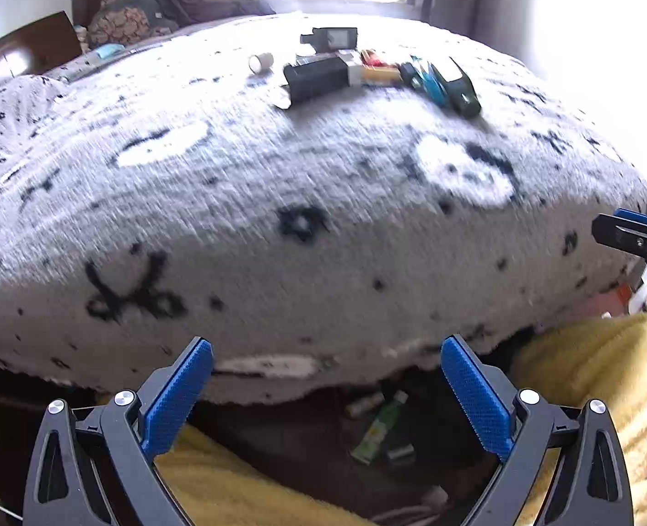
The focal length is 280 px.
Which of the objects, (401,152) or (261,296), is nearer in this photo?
(261,296)

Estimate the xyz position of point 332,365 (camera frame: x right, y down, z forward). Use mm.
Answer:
(7, 88, 232)

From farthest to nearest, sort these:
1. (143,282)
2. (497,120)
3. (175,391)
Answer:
(497,120) → (143,282) → (175,391)

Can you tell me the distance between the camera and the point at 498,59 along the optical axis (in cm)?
53.4

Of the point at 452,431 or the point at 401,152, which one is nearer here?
the point at 401,152

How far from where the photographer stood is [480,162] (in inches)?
7.33

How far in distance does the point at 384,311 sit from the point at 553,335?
0.43m

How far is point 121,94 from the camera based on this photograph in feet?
1.14

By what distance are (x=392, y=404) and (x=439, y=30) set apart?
1318 millimetres

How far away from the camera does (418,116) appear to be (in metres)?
0.23

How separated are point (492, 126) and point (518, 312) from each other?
0.20m

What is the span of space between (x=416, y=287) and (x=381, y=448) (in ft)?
1.45

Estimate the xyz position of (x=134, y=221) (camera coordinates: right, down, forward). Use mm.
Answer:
(-127, -27, 156)

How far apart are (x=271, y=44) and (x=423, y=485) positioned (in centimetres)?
92.9

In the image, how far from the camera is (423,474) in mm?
409

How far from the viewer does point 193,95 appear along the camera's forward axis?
0.28 meters

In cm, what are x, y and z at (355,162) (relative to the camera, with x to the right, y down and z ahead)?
(2.1, -6.7, 18.0)

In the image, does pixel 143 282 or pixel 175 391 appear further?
pixel 143 282

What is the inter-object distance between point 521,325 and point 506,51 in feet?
6.11

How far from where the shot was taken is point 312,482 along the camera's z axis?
0.41 m

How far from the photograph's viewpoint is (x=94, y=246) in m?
0.15

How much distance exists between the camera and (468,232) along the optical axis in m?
0.17

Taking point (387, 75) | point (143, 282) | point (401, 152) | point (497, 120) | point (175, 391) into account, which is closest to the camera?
point (175, 391)
